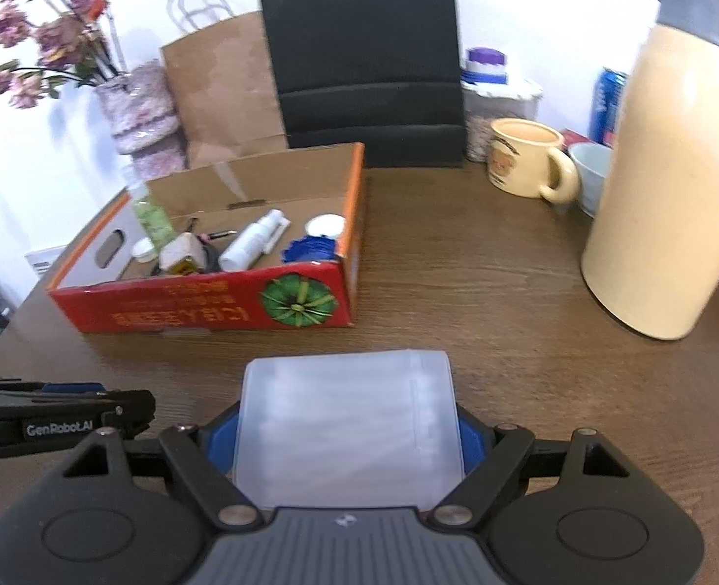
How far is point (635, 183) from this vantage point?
0.681 ft

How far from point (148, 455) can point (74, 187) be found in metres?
1.01

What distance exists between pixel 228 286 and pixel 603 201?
1.059ft

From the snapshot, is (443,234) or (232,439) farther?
(443,234)

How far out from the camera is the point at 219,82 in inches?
19.32

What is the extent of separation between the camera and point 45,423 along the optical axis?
9.6 centimetres

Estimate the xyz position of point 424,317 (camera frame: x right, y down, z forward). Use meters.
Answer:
(0.054, 0.020, 0.297)

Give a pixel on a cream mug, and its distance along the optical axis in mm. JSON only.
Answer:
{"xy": [529, 162], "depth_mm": 389}

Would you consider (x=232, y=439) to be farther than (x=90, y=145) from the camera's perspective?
No

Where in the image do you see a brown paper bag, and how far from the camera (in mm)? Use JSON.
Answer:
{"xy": [218, 88], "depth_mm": 498}

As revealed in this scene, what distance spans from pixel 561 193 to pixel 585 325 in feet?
0.60

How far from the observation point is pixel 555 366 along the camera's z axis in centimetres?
24.6

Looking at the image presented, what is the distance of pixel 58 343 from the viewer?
33.0 cm

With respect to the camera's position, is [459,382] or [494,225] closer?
[459,382]

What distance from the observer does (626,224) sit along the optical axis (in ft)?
0.76

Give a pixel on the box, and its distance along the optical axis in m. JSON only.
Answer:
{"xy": [228, 300], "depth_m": 0.276}

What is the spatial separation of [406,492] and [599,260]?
11.13 inches

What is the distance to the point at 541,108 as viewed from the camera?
0.51 m

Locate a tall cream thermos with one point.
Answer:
(662,197)

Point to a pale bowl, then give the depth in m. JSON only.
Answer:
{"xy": [593, 172], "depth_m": 0.333}

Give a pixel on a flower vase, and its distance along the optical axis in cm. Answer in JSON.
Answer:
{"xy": [145, 113], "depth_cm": 48.6}

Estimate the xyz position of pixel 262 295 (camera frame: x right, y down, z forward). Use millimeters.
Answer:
(-73, 2, 270)

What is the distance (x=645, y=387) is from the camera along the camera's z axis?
0.22 metres
